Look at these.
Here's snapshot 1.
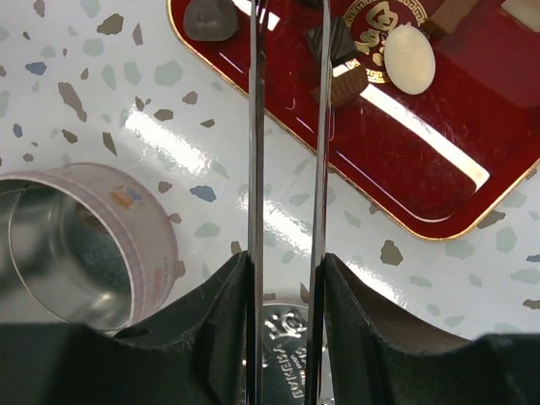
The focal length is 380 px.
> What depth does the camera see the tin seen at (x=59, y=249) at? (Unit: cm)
30.7 cm
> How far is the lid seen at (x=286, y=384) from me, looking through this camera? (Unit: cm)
29.8 cm
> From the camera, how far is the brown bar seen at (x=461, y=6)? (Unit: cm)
20.8 cm
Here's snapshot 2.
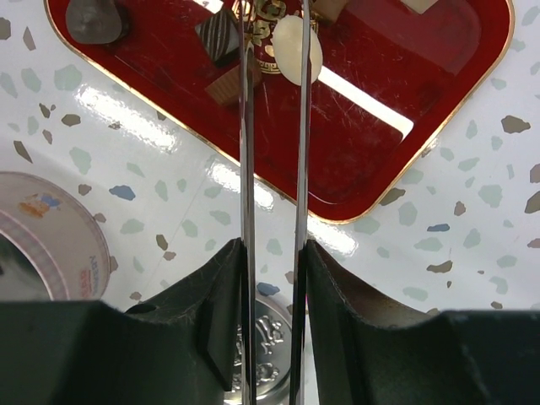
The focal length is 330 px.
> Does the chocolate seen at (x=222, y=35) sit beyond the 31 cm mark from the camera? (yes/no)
No
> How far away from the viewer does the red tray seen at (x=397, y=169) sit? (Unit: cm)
21.6 cm
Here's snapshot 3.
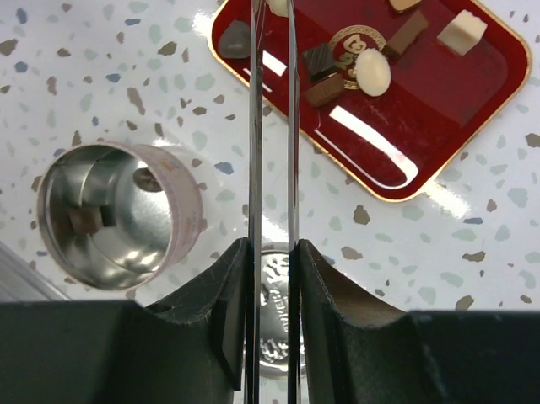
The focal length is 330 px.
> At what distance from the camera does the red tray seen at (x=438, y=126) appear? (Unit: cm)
29.2 cm
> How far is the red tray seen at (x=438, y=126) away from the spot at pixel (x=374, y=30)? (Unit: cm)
10.2 cm
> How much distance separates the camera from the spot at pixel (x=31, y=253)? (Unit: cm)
38.1 cm
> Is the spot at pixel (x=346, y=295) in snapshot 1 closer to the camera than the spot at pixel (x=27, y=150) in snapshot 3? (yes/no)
Yes
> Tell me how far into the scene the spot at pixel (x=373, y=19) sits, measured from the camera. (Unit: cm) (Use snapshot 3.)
28.8 cm
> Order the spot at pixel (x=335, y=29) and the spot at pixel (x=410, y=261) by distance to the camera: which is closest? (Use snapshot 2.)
The spot at pixel (x=335, y=29)
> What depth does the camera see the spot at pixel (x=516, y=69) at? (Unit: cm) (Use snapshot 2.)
20.9 cm
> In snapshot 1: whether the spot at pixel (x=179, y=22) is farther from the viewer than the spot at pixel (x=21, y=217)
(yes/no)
No
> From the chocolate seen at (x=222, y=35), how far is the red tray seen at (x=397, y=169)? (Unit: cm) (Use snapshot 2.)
13.6 cm
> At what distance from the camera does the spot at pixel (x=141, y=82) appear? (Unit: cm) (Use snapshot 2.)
21.3 cm
